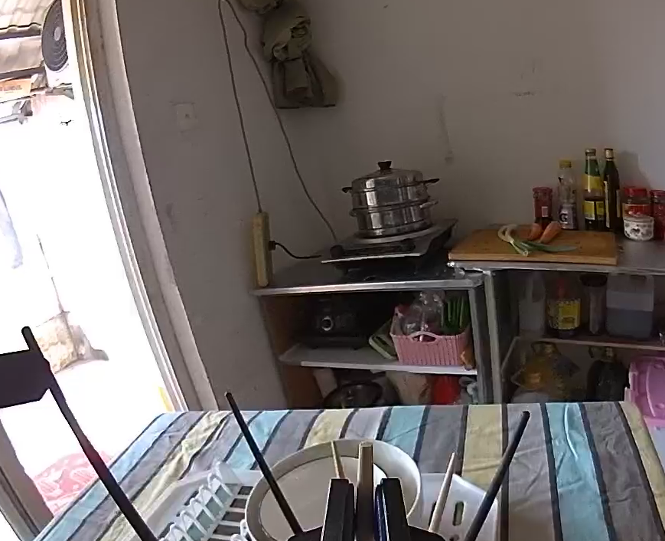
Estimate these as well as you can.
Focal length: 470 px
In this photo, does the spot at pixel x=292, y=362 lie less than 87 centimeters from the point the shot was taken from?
no
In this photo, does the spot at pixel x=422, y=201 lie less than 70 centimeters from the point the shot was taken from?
no
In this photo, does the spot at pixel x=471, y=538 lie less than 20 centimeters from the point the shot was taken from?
no
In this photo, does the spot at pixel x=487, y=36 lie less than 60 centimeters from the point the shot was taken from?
no
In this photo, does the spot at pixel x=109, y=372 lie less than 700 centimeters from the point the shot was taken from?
yes
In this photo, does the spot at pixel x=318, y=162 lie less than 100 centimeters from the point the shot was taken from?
no
